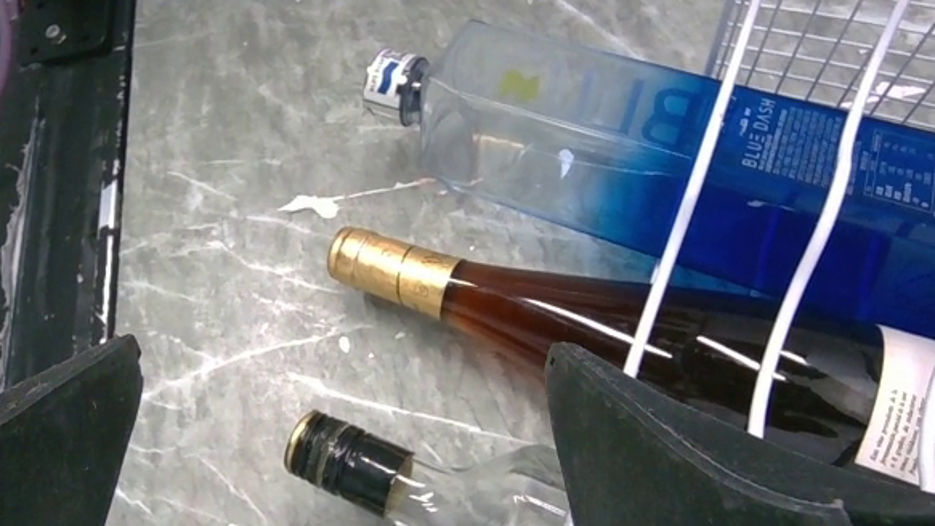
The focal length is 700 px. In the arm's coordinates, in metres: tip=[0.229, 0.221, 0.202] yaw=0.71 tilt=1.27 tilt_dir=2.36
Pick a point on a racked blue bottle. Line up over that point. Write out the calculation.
Racked blue bottle: pixel (563, 124)
Spot straight below the gripper: (450, 467)
Gap right in the picture: about 0.062 m
Gap up in the picture: about 0.126 m
Picture right, in the arm's axes = (cos(yaw), sin(yaw)) = (cos(0.71), sin(0.71)) = (0.758, 0.652)
Picture up, in the arm's axes = (-sin(yaw), cos(yaw)) = (-0.652, 0.758)
Move = gap right * picture right + gap up * picture up = 0.062 * (0.758, 0.652) + 0.126 * (-0.652, 0.758) = (-0.035, 0.136) m
Goal = tip + move = (0.229, 0.221) + (-0.035, 0.136) = (0.194, 0.357) m
Length of the move = sqrt((-0.035)^2 + 0.136^2) = 0.140 m
Lined up to begin with (within 0.02 m)? 0.140 >= 0.02, so no
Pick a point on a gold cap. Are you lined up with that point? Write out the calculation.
Gold cap: pixel (396, 271)
Spot straight below the gripper: (450, 467)
Gap right in the picture: about -0.016 m
Gap up in the picture: about 0.081 m
Picture right, in the arm's axes = (cos(yaw), sin(yaw)) = (cos(0.71), sin(0.71)) = (0.758, 0.652)
Picture up, in the arm's axes = (-sin(yaw), cos(yaw)) = (-0.652, 0.758)
Move = gap right * picture right + gap up * picture up = -0.016 * (0.758, 0.652) + 0.081 * (-0.652, 0.758) = (-0.065, 0.051) m
Goal = tip + move = (0.229, 0.221) + (-0.065, 0.051) = (0.164, 0.272) m
Length of the move = sqrt((-0.065)^2 + 0.051^2) = 0.083 m
Lined up (within 0.02 m)? 0.083 >= 0.02, so no
